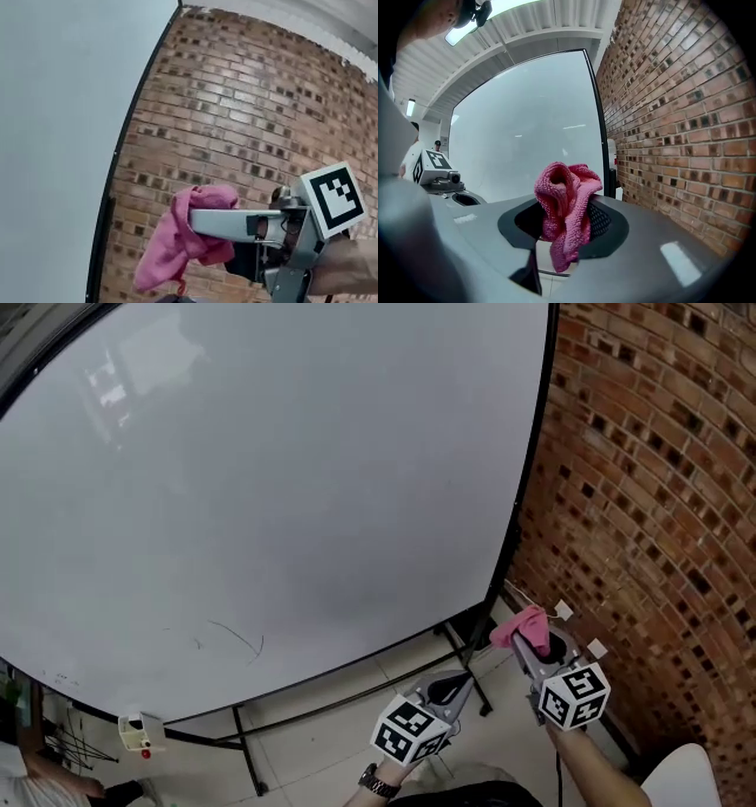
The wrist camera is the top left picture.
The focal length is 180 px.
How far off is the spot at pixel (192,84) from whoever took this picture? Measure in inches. Approximately 37.0 in.
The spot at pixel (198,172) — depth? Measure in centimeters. The spot at pixel (198,172) sits about 83.2 cm away.
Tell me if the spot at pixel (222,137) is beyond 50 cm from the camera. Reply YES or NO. YES
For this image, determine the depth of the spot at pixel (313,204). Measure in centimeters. That's 14.5 cm.
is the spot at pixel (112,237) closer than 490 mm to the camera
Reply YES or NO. NO
